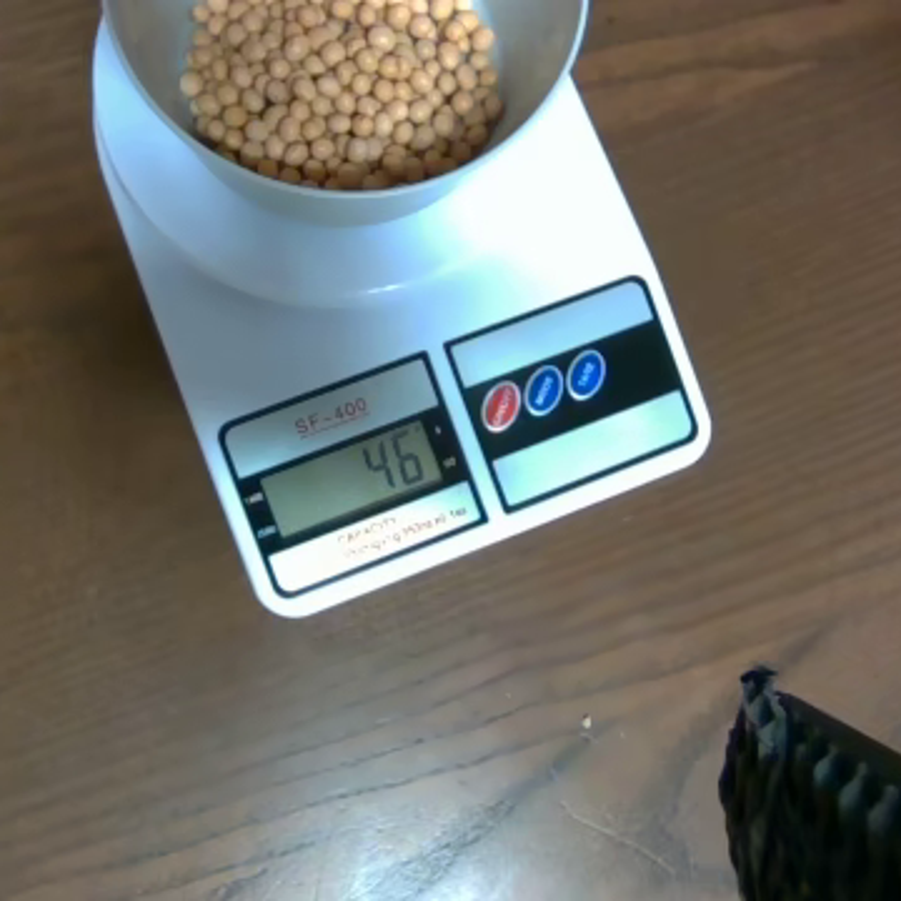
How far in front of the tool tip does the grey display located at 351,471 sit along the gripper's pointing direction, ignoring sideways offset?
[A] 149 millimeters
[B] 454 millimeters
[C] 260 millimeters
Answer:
A
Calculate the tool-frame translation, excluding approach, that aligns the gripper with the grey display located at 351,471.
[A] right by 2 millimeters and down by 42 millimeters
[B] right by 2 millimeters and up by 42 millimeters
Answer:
A
